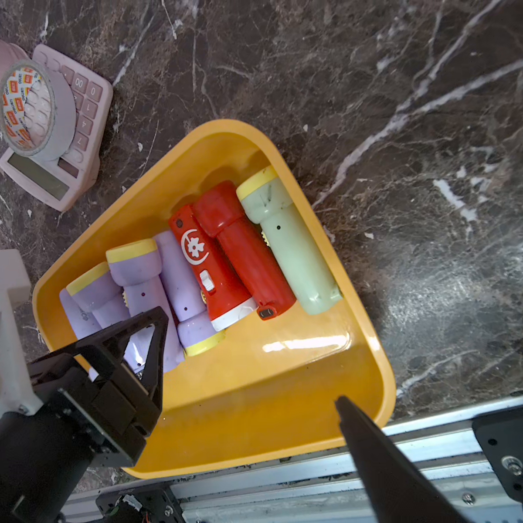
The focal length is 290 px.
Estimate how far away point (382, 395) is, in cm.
22.1
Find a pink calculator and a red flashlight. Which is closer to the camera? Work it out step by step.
Pink calculator: at (61, 178), depth ≈ 35.0 cm
Red flashlight: at (218, 209), depth ≈ 26.2 cm
Compare the depths: 26.2 < 35.0
Closer: red flashlight
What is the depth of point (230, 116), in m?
0.29
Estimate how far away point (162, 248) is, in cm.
29.2
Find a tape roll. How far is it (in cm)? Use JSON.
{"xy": [35, 104], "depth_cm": 31.9}
